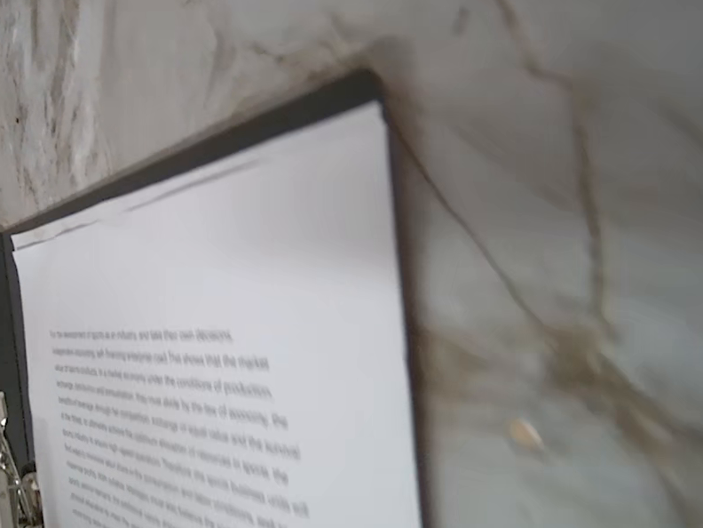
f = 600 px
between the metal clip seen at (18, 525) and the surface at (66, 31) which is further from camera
the metal clip seen at (18, 525)
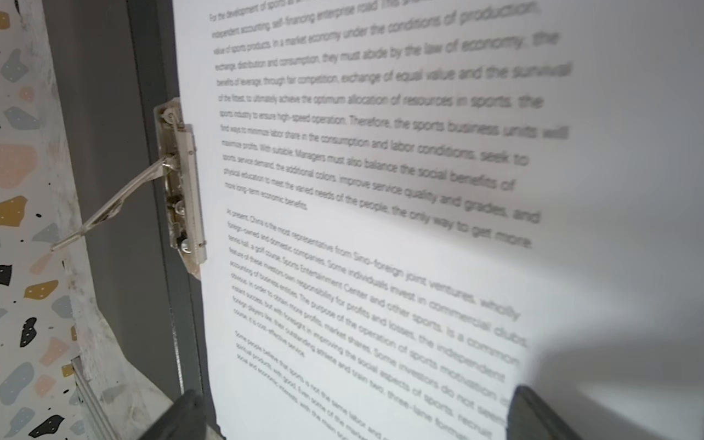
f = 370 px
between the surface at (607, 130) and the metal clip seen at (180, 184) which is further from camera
the metal clip seen at (180, 184)
